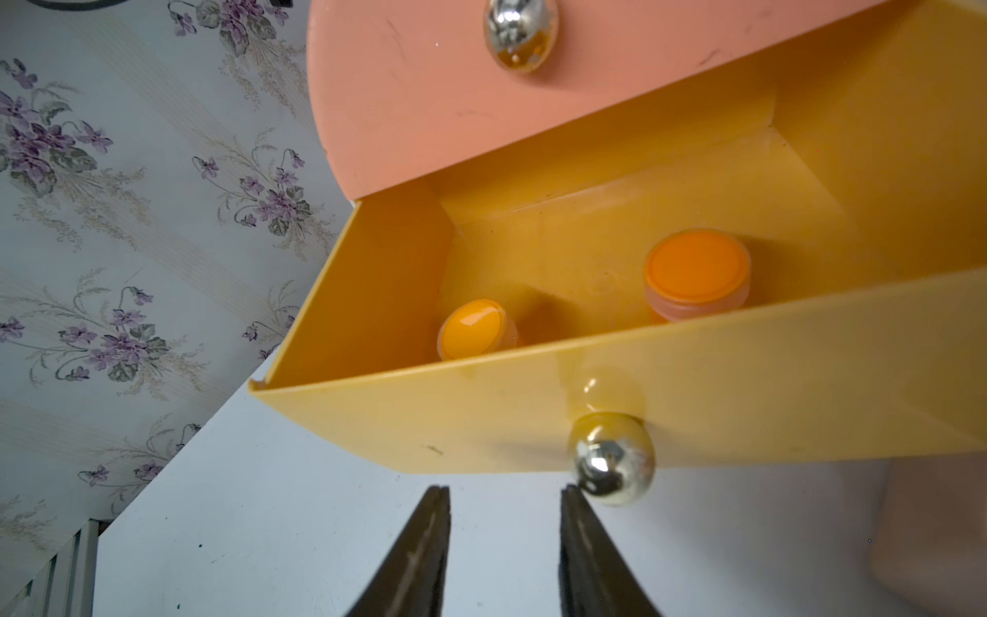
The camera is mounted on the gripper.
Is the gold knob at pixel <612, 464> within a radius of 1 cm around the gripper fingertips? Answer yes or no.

No

